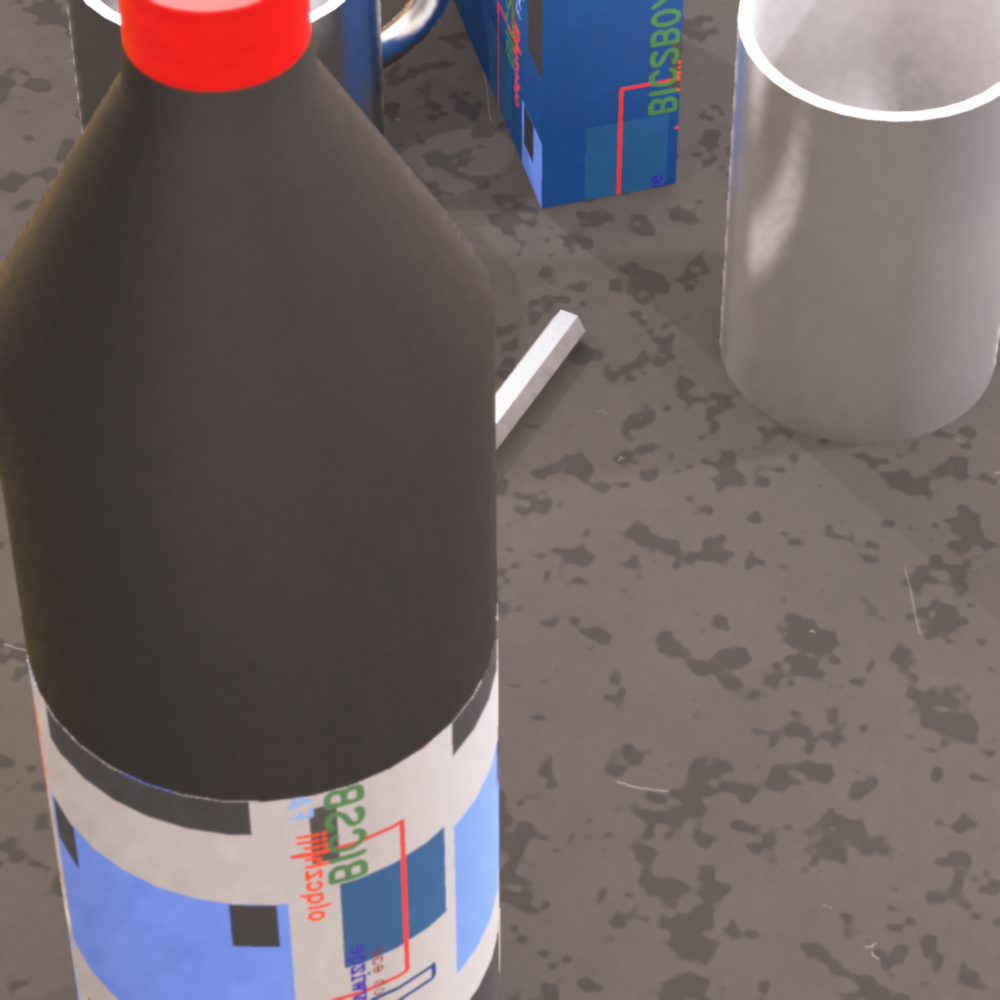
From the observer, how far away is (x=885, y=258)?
0.871 meters

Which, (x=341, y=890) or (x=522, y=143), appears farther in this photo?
(x=522, y=143)

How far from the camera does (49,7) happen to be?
104.0cm

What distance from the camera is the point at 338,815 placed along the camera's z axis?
2.124 feet

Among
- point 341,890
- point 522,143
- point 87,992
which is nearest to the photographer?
point 341,890

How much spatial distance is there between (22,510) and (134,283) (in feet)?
0.193

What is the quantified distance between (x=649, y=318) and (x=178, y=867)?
329mm

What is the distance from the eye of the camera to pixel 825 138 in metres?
0.849

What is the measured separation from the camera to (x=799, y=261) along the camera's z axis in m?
0.880

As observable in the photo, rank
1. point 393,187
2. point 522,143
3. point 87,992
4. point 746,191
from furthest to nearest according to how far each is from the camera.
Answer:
point 522,143
point 746,191
point 87,992
point 393,187

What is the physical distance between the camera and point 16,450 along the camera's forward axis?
0.603 meters

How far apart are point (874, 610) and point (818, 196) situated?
10.2cm

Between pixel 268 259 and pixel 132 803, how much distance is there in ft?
0.411

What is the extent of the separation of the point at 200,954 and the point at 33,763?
0.590 ft

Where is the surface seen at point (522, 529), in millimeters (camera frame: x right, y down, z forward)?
(6, 7, 898)

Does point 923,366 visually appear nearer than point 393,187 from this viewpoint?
No

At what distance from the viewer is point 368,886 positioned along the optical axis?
0.666 m

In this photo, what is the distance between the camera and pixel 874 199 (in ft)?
2.814

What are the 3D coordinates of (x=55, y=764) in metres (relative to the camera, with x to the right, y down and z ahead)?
(-0.083, 0.049, 0.668)

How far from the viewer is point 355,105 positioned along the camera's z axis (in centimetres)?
59.1

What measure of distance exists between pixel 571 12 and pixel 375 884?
333 millimetres

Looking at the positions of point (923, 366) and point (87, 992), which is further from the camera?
point (923, 366)

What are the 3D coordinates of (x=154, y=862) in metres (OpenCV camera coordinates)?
(-0.063, 0.067, 0.660)
